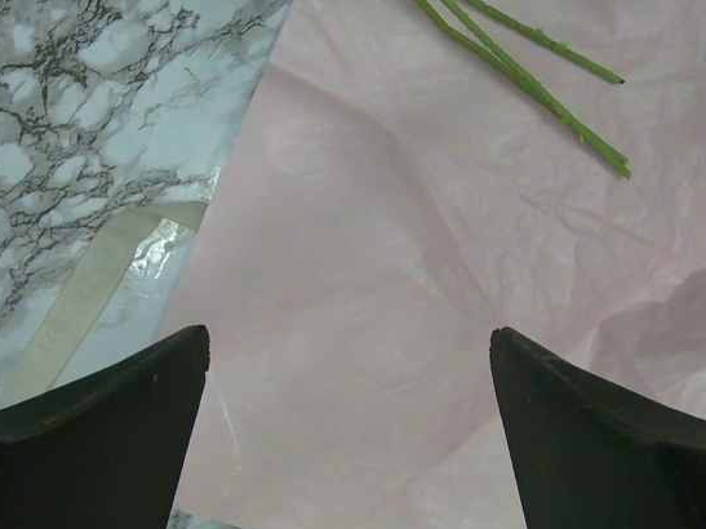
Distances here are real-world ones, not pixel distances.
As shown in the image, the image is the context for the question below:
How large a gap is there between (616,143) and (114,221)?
1.043 ft

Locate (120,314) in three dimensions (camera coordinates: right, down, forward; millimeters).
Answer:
(-144, 31, 317)

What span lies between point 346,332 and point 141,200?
0.492ft

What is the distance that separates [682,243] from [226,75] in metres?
0.318

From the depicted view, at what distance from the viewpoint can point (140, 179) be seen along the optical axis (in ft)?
0.991

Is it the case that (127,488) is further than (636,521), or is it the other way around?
(127,488)

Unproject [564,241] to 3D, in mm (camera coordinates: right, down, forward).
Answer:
(141, -15, 332)

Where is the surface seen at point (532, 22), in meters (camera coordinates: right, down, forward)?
(0.108, -0.146, 0.302)

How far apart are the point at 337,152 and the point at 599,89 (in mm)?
170

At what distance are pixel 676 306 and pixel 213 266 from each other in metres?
0.320

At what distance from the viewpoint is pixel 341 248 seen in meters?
0.321

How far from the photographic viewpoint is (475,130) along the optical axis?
12.26 inches

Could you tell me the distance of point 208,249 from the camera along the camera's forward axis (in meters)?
0.314

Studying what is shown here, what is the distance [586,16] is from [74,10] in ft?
0.972

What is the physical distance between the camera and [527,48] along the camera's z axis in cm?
30.5

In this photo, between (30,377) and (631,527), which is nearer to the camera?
(631,527)

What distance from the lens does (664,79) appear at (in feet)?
1.035

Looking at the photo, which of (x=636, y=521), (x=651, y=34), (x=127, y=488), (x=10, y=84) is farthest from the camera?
(x=651, y=34)

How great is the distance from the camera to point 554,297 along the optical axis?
0.340 m

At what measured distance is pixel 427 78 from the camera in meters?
0.302

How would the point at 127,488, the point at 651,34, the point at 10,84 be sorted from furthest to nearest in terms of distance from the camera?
the point at 651,34
the point at 10,84
the point at 127,488

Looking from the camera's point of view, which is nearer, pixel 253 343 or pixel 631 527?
pixel 631 527

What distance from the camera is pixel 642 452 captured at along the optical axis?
66mm
